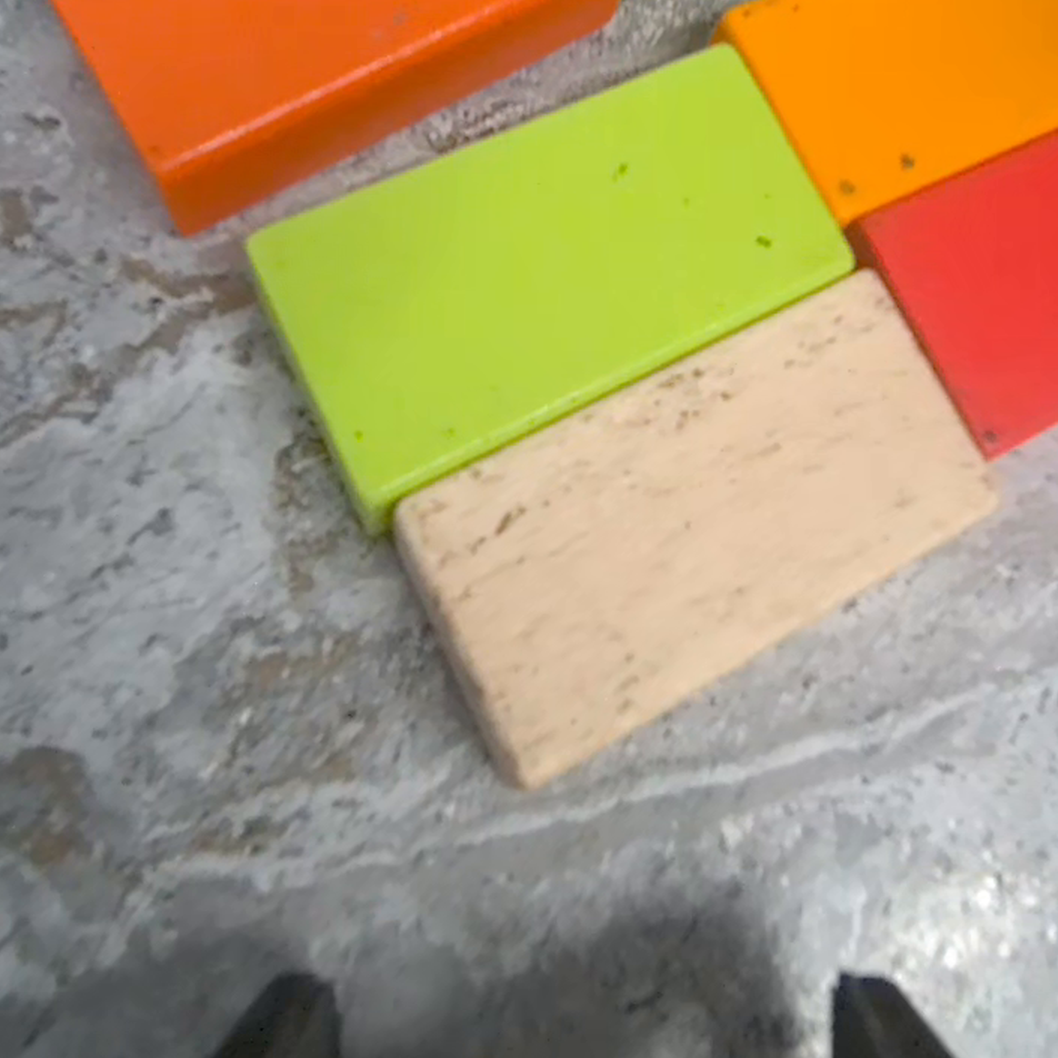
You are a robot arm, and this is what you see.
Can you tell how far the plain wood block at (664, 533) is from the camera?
~0.098m.

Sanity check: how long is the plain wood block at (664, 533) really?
~0.056m.

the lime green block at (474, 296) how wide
~0.028m.

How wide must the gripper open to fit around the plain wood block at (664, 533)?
~0.027m.

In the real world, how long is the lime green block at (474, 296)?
~0.056m.

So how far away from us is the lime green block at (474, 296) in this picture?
~0.100m.

